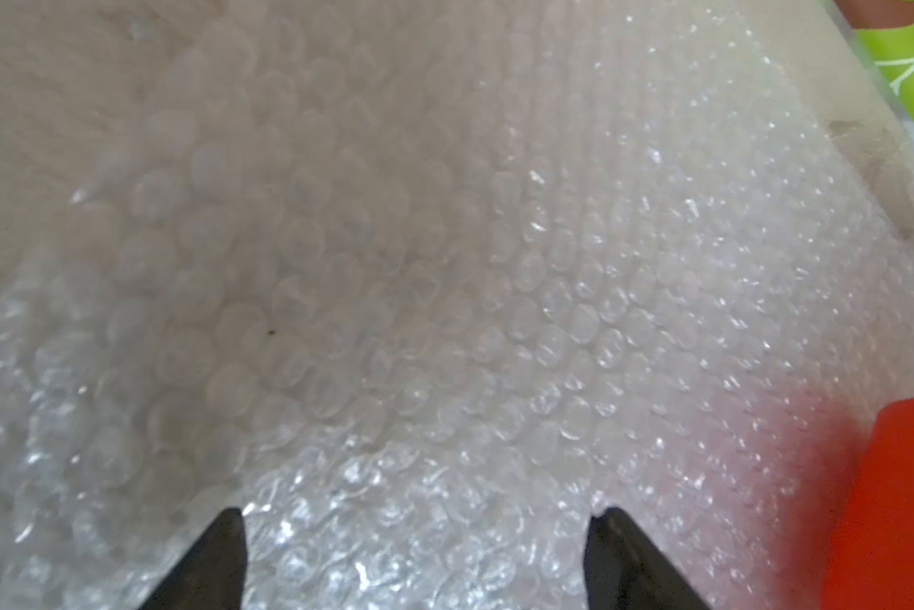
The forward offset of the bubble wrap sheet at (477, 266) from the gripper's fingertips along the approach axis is 5.1 cm.
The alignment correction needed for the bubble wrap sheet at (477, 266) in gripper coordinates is 1.3 cm right and 2.3 cm up.
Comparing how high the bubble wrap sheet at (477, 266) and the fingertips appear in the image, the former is higher.
